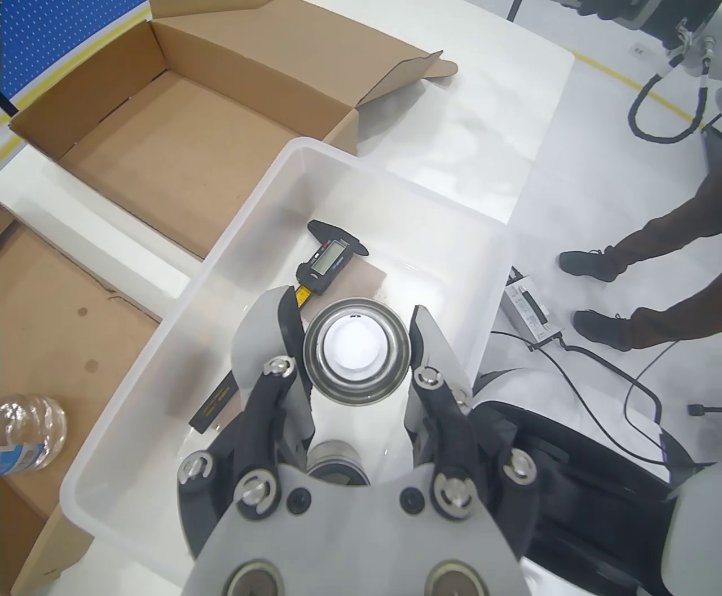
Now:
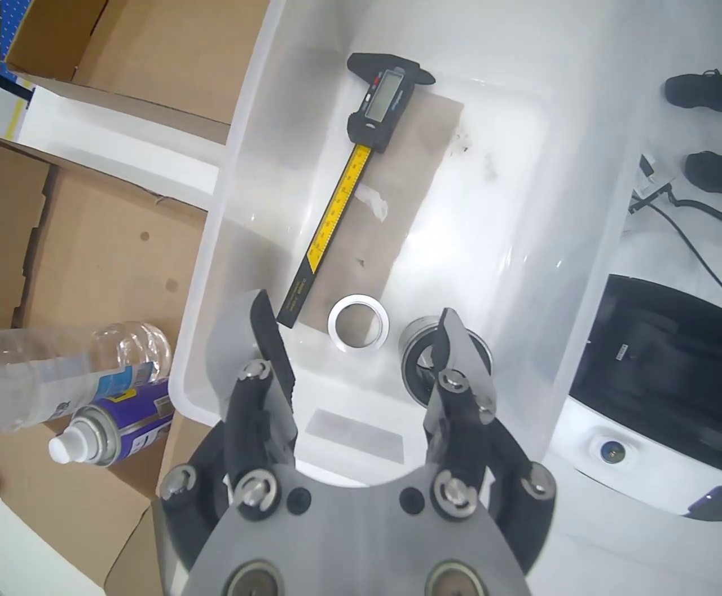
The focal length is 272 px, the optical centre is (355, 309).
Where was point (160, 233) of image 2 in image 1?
[98, 313]
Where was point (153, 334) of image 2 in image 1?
[53, 411]
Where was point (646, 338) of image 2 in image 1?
[542, 467]
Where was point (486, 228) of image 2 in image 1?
hidden
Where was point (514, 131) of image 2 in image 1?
[419, 300]
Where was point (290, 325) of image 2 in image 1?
[201, 430]
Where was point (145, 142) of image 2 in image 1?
[117, 229]
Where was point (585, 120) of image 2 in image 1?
[469, 302]
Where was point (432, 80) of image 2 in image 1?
[366, 253]
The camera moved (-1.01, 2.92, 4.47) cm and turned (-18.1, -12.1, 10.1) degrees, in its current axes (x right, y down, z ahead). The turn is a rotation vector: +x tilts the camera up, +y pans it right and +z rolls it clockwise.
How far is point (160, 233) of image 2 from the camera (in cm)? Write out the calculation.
Match in image 1: (98, 313)
Lens distortion: too large to triangulate
Depth by eye: about 25.4 cm
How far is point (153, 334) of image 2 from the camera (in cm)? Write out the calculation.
Match in image 1: (53, 411)
Lens distortion: too large to triangulate
Depth by eye: about 25.0 cm
